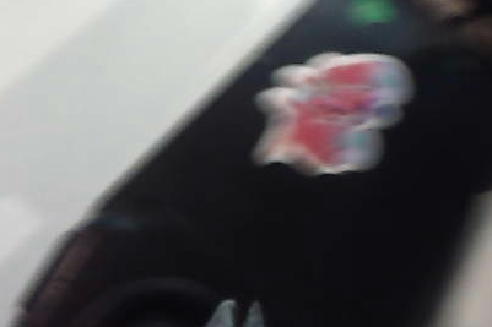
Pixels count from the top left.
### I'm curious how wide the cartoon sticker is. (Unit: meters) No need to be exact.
0.04

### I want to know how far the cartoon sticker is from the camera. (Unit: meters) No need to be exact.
0.16

